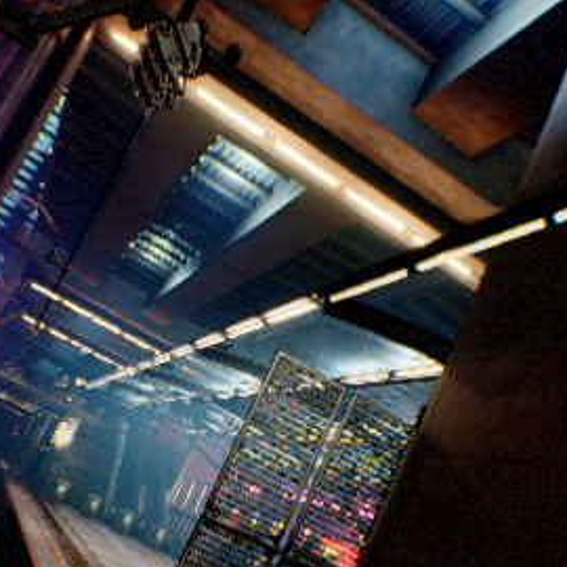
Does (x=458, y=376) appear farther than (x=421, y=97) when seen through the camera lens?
No

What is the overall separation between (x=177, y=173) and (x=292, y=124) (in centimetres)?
887

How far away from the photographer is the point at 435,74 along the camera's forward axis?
60.1ft

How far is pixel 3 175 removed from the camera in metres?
15.3

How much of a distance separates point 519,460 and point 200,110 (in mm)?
15411

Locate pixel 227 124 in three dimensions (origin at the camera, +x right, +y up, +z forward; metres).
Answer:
(-1.62, 4.23, 19.49)

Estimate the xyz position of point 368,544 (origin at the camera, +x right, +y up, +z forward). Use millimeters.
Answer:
(1195, -3663, 9122)

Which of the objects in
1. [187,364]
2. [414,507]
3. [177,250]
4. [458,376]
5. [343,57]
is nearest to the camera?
[414,507]

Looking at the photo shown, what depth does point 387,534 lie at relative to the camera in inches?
358

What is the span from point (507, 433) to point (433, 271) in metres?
22.2

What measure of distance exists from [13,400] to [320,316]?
2511 cm

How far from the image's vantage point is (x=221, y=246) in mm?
31943

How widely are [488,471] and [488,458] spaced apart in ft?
0.59

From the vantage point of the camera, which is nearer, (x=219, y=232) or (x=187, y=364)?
(x=219, y=232)

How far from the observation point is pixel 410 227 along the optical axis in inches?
800

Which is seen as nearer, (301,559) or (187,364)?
(301,559)

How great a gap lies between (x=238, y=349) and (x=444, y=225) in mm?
30796

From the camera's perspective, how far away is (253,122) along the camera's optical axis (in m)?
18.9

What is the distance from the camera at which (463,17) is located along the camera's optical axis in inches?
676

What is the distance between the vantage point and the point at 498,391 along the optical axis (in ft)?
29.3

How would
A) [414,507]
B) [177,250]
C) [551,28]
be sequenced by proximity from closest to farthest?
[414,507], [551,28], [177,250]

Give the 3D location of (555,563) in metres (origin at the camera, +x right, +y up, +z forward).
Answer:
(2.69, -2.79, 6.63)

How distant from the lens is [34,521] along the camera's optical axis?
21.2m
